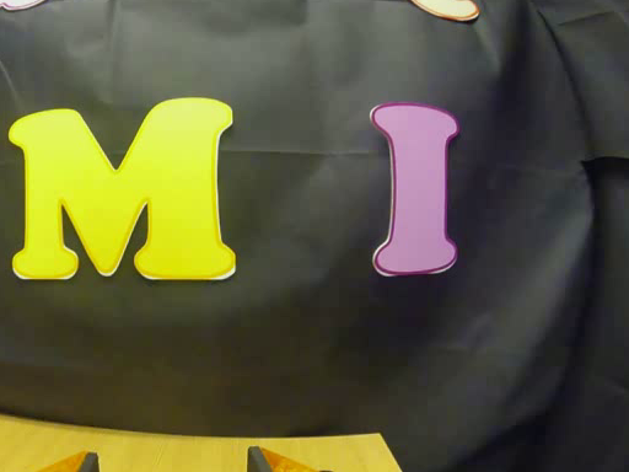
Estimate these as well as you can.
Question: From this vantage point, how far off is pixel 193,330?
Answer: 21.4in

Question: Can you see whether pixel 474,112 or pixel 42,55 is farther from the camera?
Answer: pixel 474,112

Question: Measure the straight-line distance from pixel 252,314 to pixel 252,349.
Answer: 2.7in

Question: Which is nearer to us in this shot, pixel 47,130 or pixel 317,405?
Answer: pixel 47,130

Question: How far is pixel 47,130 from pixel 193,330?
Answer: 16.8in

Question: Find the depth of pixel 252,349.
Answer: 22.6in

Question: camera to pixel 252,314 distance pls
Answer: 22.0in

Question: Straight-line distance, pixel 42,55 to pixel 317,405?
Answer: 33.5in

